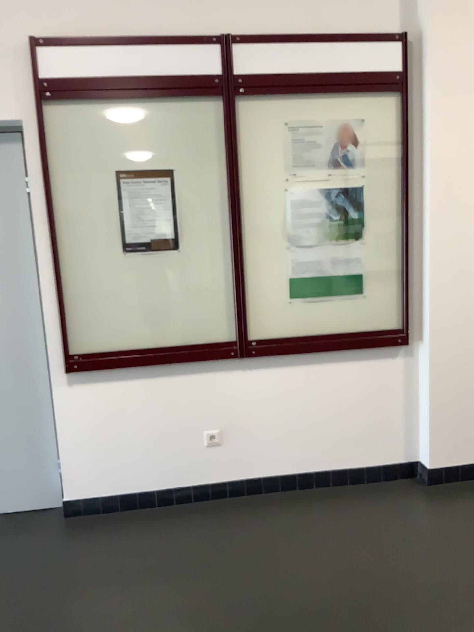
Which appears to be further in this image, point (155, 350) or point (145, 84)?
point (155, 350)

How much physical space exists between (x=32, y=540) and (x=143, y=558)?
1.99 feet

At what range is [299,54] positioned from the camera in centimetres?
263

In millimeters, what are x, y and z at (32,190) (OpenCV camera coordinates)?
(-997, -601, 2574)

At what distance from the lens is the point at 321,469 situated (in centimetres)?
301

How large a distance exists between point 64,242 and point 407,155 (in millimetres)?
1815

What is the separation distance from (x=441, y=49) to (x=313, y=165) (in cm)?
85

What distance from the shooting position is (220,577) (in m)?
2.27

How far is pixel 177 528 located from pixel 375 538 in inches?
37.8

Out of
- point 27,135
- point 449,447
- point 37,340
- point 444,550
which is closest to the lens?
point 444,550

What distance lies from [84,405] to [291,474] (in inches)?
47.3

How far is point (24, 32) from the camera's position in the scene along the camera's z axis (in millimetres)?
2486

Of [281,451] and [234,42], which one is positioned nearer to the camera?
[234,42]

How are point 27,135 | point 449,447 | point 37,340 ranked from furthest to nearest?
1. point 449,447
2. point 37,340
3. point 27,135

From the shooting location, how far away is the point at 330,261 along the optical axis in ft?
9.23

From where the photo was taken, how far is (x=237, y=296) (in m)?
2.78

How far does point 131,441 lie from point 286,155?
1707 mm

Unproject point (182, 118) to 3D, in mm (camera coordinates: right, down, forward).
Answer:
(-272, -964, 2619)

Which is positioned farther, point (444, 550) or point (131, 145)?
point (131, 145)

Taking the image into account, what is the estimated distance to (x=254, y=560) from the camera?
237 cm

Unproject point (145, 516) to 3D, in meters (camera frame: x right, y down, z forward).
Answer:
(-0.48, 1.06, 2.78)

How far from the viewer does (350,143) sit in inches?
107

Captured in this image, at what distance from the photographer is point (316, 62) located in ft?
8.67
